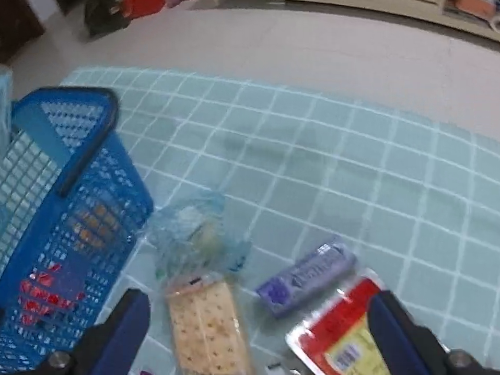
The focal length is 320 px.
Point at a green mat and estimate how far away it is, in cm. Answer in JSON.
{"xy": [440, 187], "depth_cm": 23.2}
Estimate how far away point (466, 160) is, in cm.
24.0
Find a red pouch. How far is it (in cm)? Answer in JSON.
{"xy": [353, 359], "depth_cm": 17.8}
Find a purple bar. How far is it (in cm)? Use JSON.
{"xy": [306, 276], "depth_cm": 20.4}
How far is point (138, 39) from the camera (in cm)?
128.3
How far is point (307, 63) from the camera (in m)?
0.990
